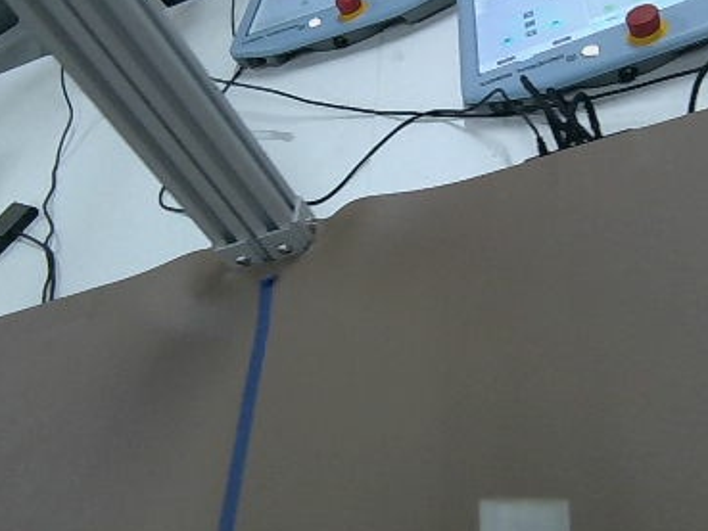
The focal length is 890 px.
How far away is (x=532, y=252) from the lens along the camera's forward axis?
1.736 feet

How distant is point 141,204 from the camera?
98.5 cm

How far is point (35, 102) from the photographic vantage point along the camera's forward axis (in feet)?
4.241

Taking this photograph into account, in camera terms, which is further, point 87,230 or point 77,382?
point 87,230

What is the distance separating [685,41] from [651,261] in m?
0.311

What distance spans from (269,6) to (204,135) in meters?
0.596

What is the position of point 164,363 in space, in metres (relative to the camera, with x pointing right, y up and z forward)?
(-0.126, -0.065, 0.616)

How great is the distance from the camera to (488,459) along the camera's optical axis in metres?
0.451

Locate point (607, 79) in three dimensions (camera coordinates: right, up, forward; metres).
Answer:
(0.218, 0.161, 0.740)

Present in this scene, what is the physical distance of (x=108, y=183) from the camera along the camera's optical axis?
104.4 cm

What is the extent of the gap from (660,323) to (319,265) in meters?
0.243

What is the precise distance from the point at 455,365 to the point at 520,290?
0.195 ft

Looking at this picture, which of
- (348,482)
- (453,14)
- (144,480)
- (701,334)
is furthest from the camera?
(453,14)

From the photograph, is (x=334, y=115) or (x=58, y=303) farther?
(x=334, y=115)

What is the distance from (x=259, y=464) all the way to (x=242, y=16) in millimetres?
742

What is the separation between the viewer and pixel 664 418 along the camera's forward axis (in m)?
0.418

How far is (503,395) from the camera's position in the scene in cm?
47.1

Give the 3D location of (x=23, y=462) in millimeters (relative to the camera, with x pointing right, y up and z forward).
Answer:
(-215, -130, 616)

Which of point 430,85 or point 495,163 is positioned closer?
point 495,163

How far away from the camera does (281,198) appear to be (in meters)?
0.596

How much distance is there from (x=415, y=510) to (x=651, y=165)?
25.2cm

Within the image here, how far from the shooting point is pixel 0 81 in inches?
55.44

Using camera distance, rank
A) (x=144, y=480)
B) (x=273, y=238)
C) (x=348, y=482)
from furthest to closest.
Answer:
(x=273, y=238) > (x=144, y=480) > (x=348, y=482)
